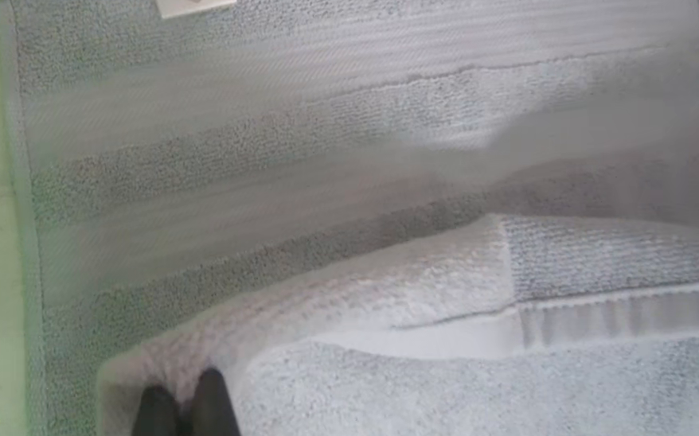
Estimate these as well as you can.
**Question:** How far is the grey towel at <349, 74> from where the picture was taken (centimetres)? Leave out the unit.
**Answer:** 22.7

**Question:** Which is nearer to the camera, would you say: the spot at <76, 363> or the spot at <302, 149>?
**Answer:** spot at <76, 363>

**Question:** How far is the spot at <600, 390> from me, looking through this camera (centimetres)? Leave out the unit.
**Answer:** 22.8

